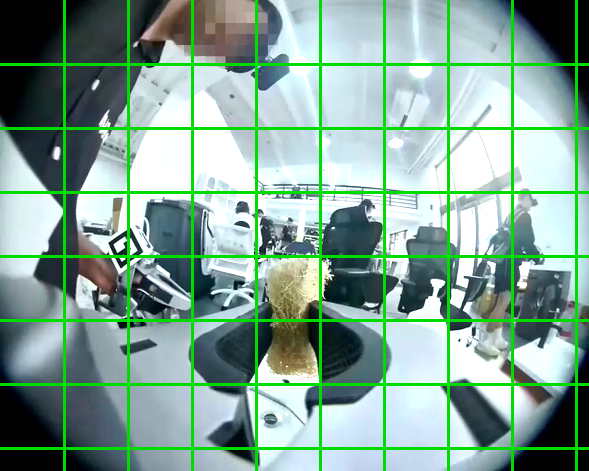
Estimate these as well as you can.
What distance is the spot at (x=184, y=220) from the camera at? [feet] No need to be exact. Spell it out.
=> Four feet.
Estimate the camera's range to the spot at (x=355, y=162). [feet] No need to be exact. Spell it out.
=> Eighteen feet.
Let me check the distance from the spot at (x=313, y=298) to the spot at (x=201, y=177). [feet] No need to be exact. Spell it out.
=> Ten feet.
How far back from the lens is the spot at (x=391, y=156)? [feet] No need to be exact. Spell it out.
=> Fifteen feet.
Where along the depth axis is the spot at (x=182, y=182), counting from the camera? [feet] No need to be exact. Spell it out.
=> Seven feet.
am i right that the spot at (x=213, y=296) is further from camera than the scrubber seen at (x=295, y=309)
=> Yep.
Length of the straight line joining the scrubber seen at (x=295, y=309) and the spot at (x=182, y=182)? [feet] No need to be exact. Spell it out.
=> Ten feet.
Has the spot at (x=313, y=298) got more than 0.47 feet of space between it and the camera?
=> Nope.
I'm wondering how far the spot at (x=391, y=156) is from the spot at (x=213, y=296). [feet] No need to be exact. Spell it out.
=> Twenty-three feet.
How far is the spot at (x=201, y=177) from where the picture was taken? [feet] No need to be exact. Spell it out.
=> Eight feet.
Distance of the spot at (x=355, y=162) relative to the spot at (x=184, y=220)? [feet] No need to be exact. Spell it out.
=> Twenty-two feet.
